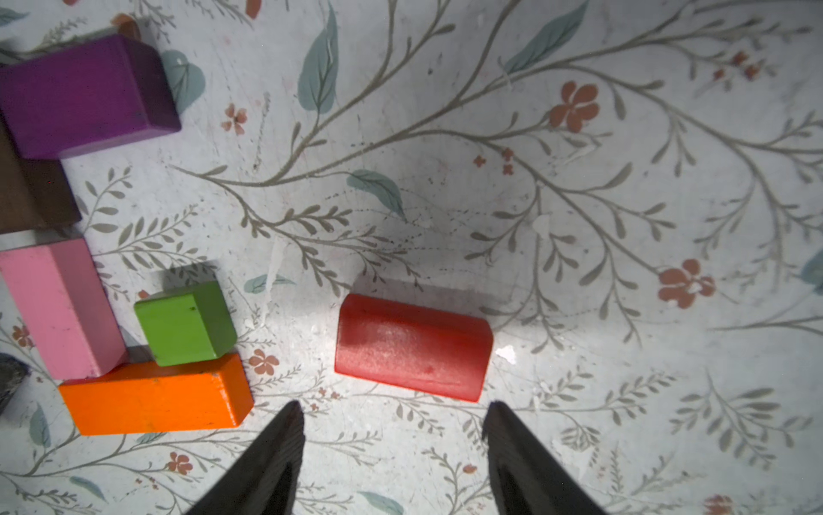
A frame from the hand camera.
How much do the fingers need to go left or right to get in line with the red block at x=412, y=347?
Right by 0.5 centimetres

